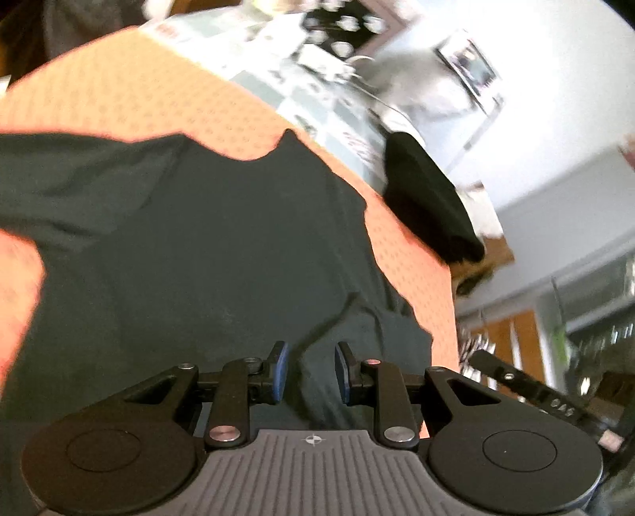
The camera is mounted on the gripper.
Relative to the camera, point (538, 157) sits at a depth of 101 cm.
Looking at point (422, 53) and point (525, 188), the one further back is point (525, 188).
Comparing point (121, 326) and point (526, 165), the smaller distance from the camera belongs to point (121, 326).
The camera depth at point (200, 324) is 20 cm.
Seen from the camera, point (378, 120) lies at a depth of 75 cm.
